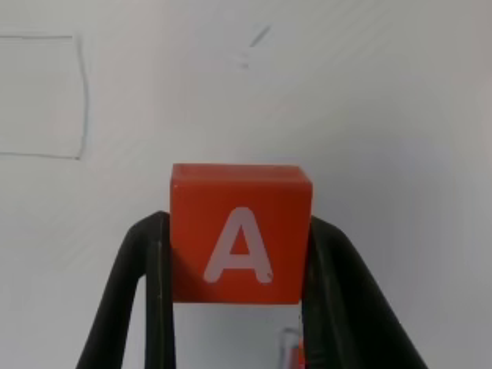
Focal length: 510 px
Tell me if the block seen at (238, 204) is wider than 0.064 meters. No.
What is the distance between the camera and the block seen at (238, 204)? Roughly 4.2 inches.
